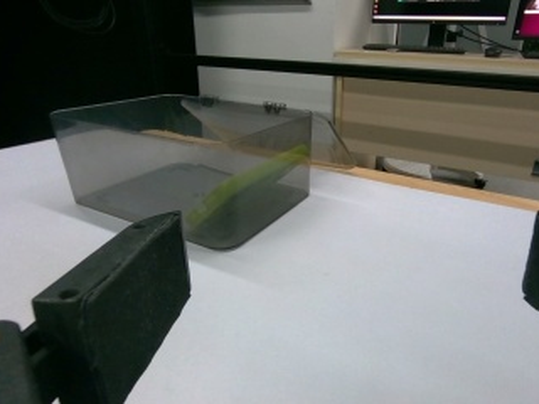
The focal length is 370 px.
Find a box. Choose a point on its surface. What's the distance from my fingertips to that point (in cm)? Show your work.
Where the fingertips would meet: at (353, 222), depth: about 11.2 cm
Box: at (202, 155), depth: about 28.9 cm
Ahead = object depth - fingertip depth = 28.9 - 11.2 = 17.7 cm
Right of the fingertips: about -10.5 cm
Down from the fingertips: about -4.3 cm
Distance = sqrt(ahead^2 + right^2 + down^2) = sqrt(17.7^2 + (-10.5)^2 + (-4.3)^2) = 21.0 cm
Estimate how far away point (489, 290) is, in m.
0.284
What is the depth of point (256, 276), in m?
0.292
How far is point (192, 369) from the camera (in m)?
0.208
